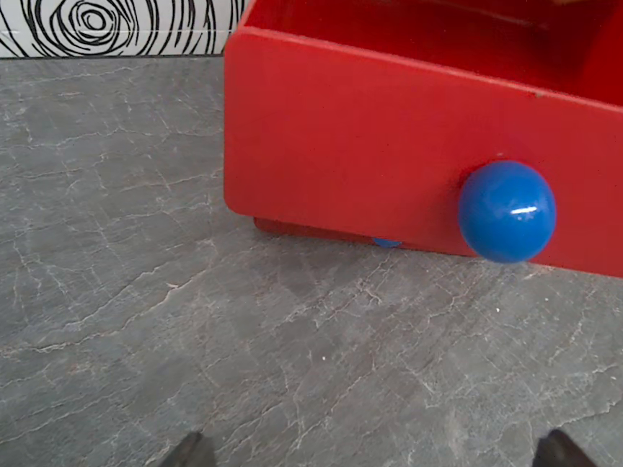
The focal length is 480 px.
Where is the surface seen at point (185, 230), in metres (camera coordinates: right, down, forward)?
(-0.087, -0.004, 0.363)

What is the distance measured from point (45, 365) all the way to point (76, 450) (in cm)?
5.0

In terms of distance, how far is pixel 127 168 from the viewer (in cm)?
39.3

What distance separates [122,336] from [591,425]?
295 mm

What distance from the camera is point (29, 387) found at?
0.284m

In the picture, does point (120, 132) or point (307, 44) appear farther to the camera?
point (120, 132)

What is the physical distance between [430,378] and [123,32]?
0.439 metres

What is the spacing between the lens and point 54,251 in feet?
1.108

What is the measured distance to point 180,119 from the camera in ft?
1.440

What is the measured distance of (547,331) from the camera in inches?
13.67

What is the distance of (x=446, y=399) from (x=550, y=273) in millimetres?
150

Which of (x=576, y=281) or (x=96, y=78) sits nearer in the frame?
(x=576, y=281)

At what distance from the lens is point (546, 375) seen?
12.77 inches

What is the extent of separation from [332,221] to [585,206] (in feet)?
0.289

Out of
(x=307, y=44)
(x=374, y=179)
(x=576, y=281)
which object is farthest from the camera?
(x=576, y=281)

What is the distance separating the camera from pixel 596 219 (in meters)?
0.160

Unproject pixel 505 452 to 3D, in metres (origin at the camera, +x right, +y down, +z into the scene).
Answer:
(0.117, 0.120, 0.290)

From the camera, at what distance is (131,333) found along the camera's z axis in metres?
0.309

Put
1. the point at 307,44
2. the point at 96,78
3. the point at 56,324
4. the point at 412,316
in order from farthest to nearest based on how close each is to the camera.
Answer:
the point at 96,78 > the point at 412,316 > the point at 56,324 > the point at 307,44

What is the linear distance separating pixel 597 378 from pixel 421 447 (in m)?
0.143

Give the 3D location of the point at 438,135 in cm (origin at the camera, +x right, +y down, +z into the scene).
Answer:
(3.9, -2.9, 14.3)

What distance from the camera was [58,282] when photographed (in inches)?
12.77

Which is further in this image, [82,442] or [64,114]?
[64,114]
